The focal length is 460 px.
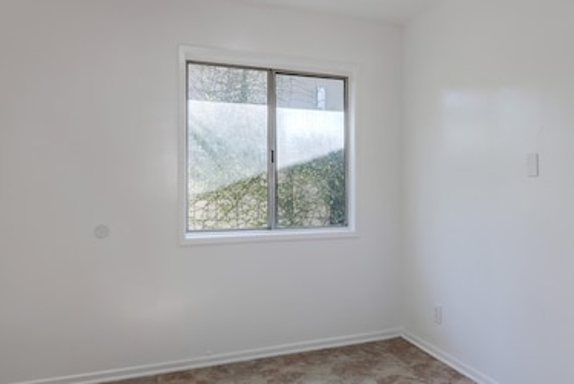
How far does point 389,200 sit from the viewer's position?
12.4 feet

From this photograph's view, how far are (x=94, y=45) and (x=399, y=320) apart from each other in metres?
3.05

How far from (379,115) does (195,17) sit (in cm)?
155

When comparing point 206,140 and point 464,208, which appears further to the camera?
point 206,140

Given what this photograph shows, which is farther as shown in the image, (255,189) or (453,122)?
(255,189)

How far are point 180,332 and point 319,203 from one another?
142cm

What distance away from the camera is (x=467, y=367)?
295 centimetres

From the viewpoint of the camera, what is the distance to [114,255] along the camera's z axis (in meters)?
3.25

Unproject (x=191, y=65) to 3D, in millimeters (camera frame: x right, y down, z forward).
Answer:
(-672, -915, 3532)

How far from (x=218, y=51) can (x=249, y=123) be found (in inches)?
21.9

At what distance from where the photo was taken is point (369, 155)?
3.74 m

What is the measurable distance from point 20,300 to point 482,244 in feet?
9.60

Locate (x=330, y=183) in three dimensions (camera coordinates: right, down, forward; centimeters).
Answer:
(38, -7, 382)

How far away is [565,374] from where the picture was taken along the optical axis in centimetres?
219

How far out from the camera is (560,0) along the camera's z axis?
2233 millimetres

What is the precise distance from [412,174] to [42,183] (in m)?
2.58

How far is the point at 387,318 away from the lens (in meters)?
3.78

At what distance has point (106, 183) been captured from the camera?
3.24m

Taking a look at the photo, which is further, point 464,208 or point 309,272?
point 309,272

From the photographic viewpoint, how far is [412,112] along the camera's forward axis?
144 inches

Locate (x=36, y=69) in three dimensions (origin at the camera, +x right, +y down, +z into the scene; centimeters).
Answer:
(-152, -75, 314)
